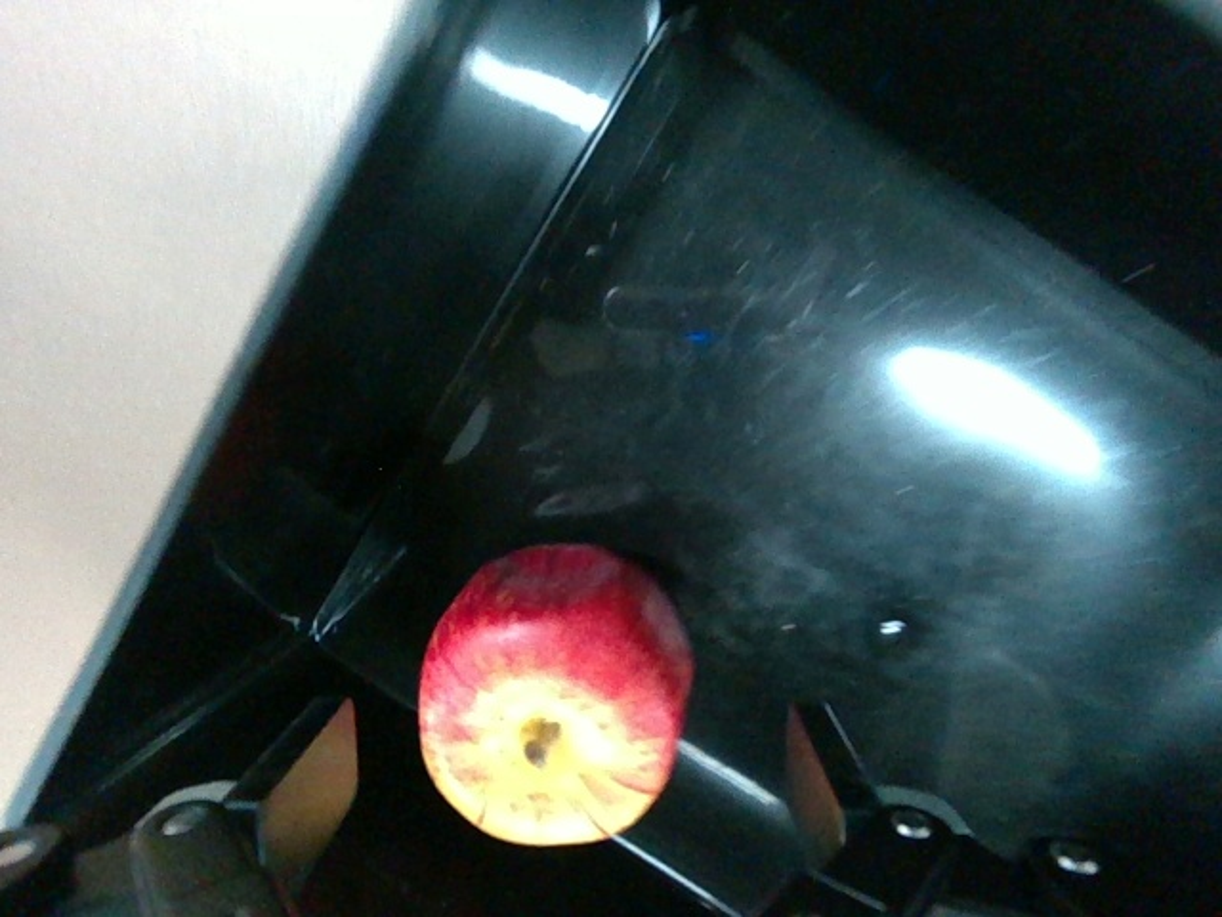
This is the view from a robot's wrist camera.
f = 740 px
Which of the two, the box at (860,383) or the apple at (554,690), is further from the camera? The box
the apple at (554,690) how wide 2.7 inches
